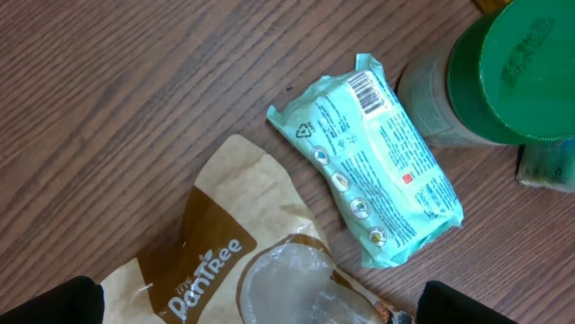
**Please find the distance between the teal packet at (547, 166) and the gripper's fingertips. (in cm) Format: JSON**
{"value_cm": 22.0}

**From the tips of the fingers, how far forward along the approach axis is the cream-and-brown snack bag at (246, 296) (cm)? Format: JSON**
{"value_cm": 8.4}

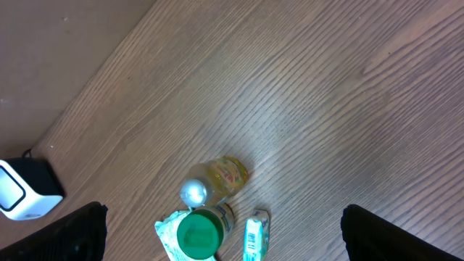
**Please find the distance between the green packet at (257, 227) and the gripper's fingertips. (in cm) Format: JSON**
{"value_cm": 27.5}

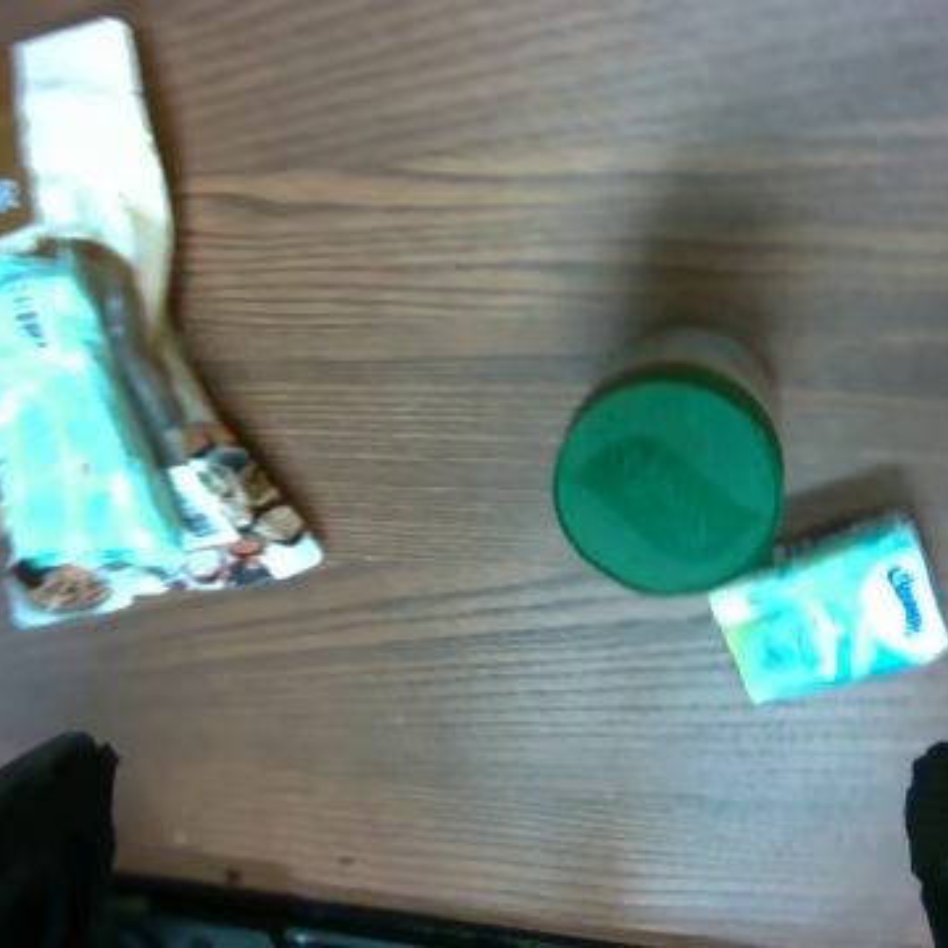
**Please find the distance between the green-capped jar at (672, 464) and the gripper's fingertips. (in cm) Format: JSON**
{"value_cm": 15.4}

